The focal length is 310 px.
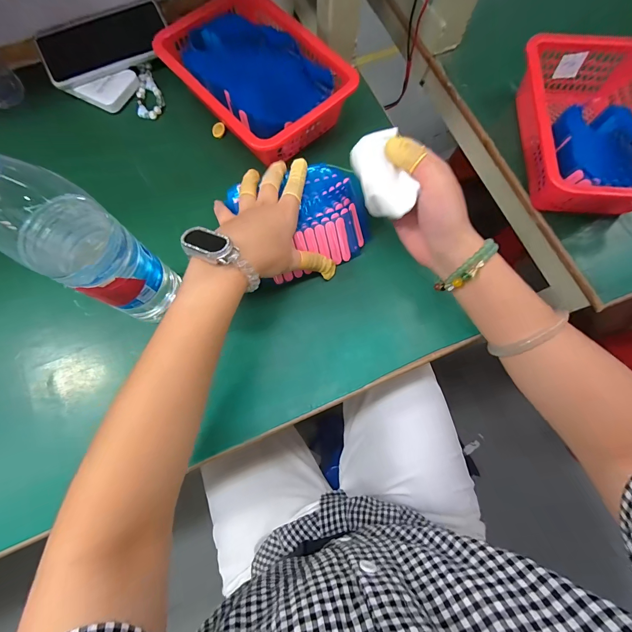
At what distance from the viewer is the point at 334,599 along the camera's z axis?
20.8 centimetres

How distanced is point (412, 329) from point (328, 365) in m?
0.109

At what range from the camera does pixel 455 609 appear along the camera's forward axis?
195mm

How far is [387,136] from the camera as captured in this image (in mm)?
281

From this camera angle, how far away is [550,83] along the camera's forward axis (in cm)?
41.3

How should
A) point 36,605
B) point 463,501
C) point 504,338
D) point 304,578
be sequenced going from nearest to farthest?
point 36,605
point 304,578
point 504,338
point 463,501

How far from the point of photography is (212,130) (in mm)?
414

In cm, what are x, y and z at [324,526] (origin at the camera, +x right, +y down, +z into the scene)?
(1.0, 25.7, 38.3)

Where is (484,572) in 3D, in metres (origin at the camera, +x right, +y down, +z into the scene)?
(0.113, 0.172, 0.210)

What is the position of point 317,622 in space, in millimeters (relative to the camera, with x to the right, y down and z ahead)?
(1, 187, 192)

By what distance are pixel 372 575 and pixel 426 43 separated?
2.040ft

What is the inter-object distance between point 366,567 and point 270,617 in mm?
73

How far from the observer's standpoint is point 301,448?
1.821ft

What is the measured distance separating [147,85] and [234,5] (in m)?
0.152

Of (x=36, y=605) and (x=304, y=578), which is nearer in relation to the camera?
(x=36, y=605)

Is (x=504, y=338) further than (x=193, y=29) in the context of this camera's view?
No

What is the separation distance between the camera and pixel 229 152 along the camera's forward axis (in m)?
0.408

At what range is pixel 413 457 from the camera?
426 millimetres

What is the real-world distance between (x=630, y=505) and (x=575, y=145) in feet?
1.133

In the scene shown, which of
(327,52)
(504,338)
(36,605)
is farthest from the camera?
(327,52)

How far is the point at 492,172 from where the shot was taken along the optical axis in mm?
432

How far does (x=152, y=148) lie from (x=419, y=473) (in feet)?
1.836

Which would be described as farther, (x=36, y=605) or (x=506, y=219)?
(x=506, y=219)
